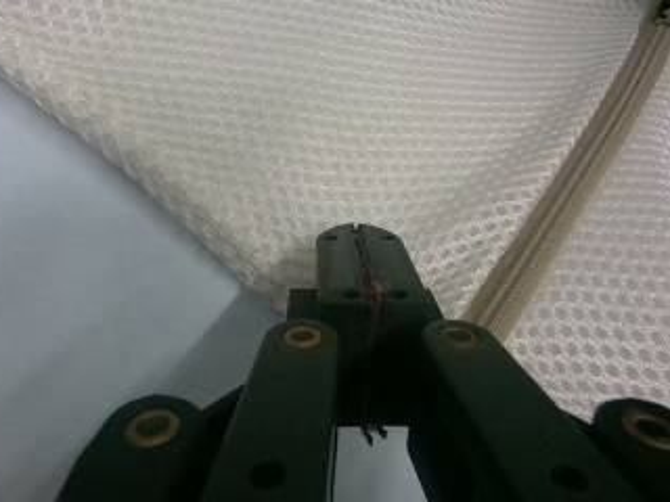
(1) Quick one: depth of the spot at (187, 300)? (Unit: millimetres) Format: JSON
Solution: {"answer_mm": 99}
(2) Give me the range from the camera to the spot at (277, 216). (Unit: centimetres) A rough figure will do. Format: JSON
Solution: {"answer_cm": 11}
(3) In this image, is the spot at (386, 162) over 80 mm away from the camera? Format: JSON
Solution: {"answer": true}
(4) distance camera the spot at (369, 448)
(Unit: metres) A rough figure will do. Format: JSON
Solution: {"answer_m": 0.10}
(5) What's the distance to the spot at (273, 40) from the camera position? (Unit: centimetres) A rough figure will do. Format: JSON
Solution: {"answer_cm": 13}
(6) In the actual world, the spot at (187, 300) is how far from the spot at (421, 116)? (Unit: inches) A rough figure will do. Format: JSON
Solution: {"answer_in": 3}
